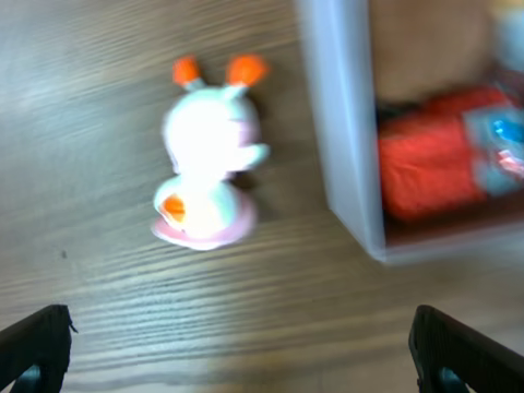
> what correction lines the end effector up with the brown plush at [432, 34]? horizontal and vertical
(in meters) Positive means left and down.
-0.087, -0.068
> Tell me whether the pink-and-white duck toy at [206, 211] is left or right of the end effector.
left
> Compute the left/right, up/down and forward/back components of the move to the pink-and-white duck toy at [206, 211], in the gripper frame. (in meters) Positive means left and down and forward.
0.021, 0.030, 0.118
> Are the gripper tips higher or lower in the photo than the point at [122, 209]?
lower
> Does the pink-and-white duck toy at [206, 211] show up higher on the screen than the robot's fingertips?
yes
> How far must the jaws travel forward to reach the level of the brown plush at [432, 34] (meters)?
0.106
